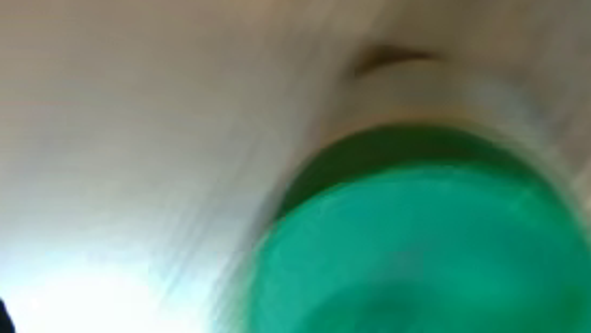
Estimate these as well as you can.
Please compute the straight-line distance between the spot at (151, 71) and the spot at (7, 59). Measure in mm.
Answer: Approx. 45 millimetres.
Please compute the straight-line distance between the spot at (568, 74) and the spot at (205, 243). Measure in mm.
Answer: Approx. 118 millimetres.
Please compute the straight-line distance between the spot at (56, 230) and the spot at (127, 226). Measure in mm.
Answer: Approx. 24 millimetres.
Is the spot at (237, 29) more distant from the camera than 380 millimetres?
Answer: No.
